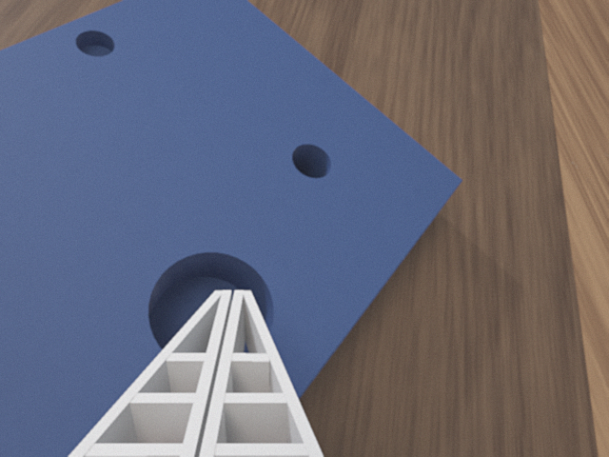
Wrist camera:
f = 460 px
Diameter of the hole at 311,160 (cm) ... 1.5cm
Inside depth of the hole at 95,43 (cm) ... 0.7cm
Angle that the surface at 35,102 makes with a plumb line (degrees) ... 90°
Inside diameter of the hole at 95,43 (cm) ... 1.3cm
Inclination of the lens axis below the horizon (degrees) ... 57°
